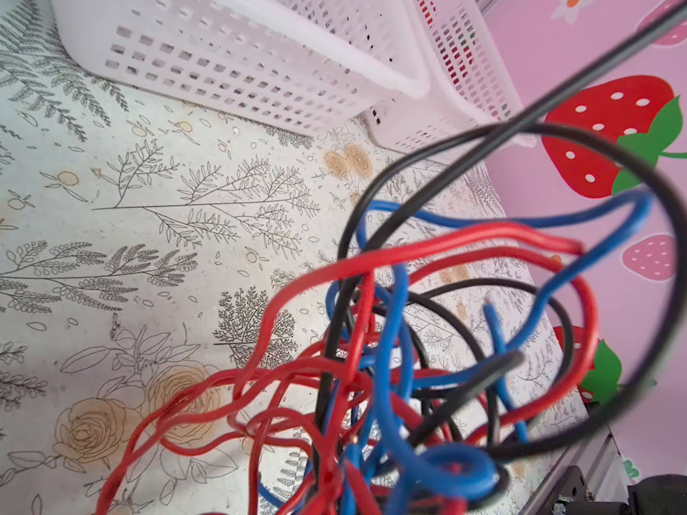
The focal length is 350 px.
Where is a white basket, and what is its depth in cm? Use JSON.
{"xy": [286, 61], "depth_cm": 21.7}
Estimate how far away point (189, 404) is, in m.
0.19
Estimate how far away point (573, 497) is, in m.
0.42
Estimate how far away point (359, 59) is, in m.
0.21
